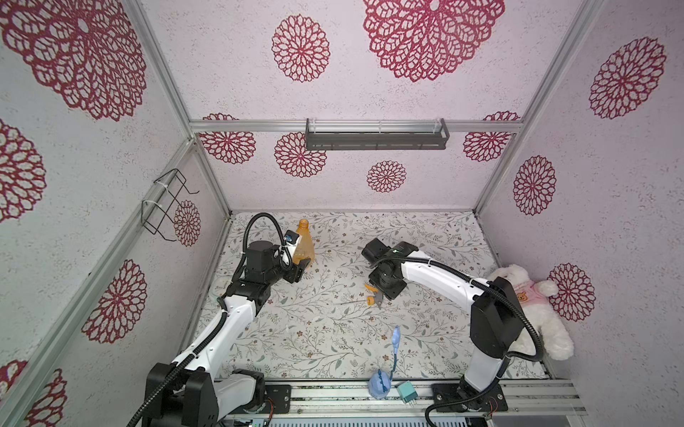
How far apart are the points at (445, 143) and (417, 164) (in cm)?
20.3
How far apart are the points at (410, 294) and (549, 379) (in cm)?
48.0
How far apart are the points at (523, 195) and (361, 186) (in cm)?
62.6
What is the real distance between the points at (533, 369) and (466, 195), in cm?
73.4
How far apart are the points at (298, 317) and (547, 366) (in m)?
0.832
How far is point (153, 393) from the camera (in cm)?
40.2
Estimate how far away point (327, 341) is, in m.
0.866
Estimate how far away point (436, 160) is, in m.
1.087
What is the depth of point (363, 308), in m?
0.935
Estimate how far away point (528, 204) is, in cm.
96.7
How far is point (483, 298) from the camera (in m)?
0.475
